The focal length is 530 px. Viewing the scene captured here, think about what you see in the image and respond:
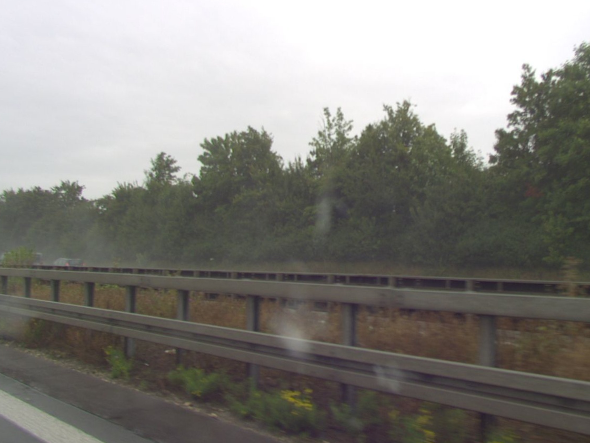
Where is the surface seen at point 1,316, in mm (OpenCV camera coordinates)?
(-5977, 1899, 11149)

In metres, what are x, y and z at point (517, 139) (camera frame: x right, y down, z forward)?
(13.62, -4.90, 31.53)

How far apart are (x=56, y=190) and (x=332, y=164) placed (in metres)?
49.4

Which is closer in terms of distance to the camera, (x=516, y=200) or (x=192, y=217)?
(x=516, y=200)

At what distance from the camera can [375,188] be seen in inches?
1339

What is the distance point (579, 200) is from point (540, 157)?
4.28 m

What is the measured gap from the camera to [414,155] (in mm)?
34794

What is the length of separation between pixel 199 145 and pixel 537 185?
107 feet

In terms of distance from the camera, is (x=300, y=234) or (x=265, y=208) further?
(x=265, y=208)

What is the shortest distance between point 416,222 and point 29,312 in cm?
2514

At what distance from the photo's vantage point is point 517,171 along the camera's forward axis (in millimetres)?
29099

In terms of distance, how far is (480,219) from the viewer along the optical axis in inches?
1214

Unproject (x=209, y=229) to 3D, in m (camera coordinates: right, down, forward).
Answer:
(-7.95, 0.73, 49.70)

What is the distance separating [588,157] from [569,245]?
14.4 ft

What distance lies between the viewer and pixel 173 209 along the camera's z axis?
51534 mm

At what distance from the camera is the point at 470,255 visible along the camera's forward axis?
29290 mm

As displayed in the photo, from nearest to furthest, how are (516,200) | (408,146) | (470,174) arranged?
(516,200) → (470,174) → (408,146)

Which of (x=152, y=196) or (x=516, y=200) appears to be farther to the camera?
(x=152, y=196)

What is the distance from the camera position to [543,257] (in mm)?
26871

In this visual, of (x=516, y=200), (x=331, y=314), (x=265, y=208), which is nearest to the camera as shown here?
(x=331, y=314)

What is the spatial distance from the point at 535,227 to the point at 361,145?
1326 centimetres

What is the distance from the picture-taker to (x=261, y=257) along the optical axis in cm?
4224

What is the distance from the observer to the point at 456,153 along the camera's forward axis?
3387 centimetres
